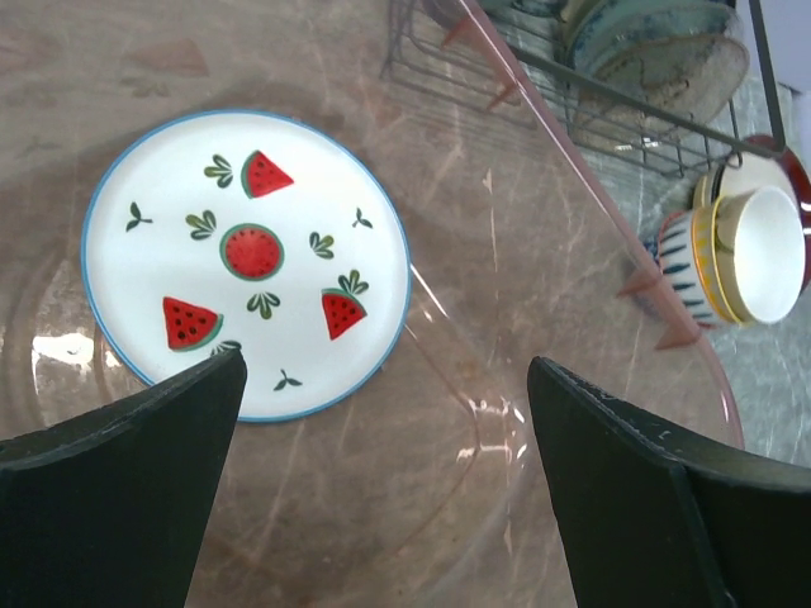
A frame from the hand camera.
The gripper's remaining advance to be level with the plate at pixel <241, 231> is 6.5 in.
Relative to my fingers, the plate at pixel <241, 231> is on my left.
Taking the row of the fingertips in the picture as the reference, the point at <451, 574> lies below it.
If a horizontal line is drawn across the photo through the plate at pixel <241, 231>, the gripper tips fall below it.
